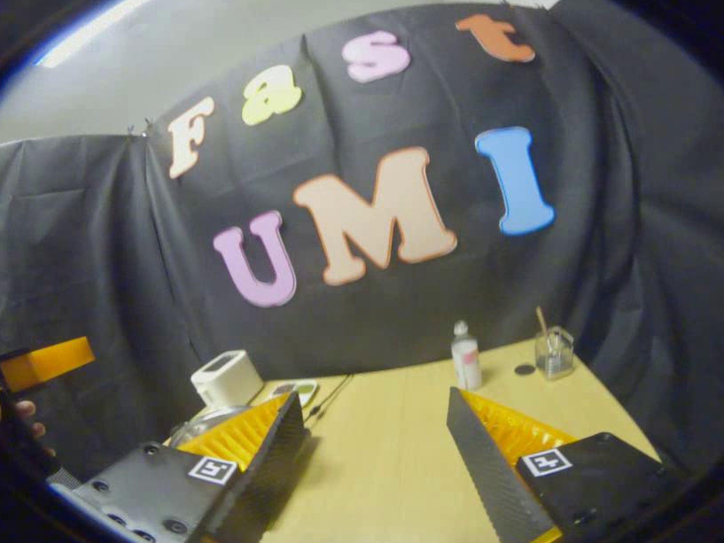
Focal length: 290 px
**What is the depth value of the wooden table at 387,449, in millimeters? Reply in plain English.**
Measured from the camera, the wooden table at 387,449 is 413 mm away.

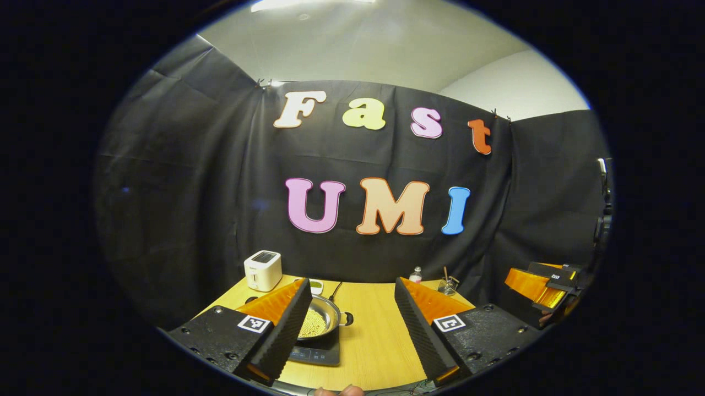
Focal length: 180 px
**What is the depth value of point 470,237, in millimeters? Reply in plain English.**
Measured from the camera, point 470,237 is 789 mm away.

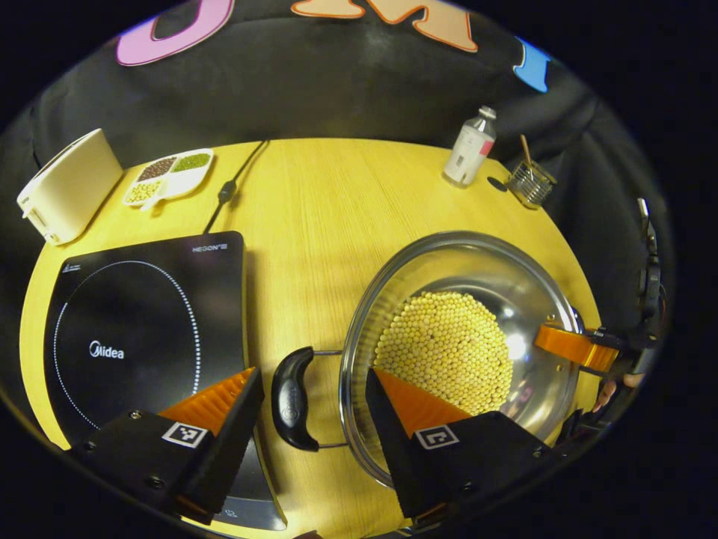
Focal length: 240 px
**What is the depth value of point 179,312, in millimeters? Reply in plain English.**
Measured from the camera, point 179,312 is 142 mm away.

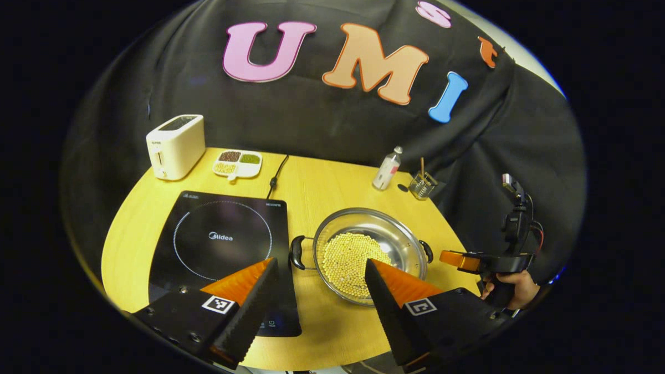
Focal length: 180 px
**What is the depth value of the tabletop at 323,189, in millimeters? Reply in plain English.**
Measured from the camera, the tabletop at 323,189 is 543 mm away.

